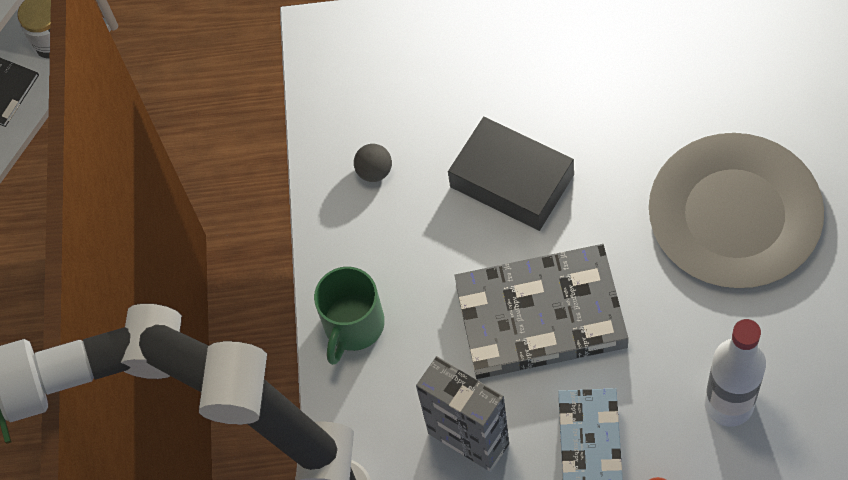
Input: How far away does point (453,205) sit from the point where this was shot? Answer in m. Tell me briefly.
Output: 2.14 m from the camera.
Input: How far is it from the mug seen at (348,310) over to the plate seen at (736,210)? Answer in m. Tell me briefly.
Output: Roughly 0.51 m.
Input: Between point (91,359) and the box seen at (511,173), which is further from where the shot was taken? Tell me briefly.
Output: I think the box seen at (511,173).
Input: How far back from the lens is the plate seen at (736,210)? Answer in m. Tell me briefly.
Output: Estimated at 2.10 m.
